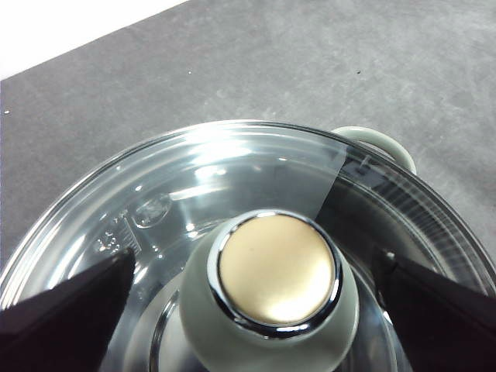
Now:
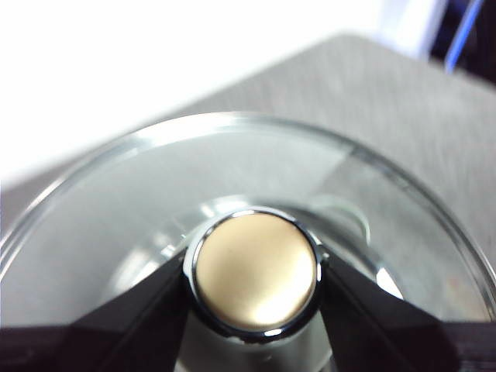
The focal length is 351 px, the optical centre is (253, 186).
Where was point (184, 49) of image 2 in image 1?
out of view
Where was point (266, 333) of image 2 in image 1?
moved
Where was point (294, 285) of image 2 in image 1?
moved
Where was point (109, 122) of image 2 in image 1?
[48, 34]
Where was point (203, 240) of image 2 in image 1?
moved
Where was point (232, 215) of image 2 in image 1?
moved
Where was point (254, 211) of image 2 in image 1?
moved
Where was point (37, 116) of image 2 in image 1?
out of view
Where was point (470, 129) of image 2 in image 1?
out of view
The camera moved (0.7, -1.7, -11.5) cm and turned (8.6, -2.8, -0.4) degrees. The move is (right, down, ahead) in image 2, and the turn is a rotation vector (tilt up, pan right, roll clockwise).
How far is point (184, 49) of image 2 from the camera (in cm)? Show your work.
Same point in image 1: out of view, so can't triangulate
Depth by eye: about 61.7 cm
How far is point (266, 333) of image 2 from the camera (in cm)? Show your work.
Same point in image 1: it moved, so can't triangulate
Depth by eye: about 9.1 cm
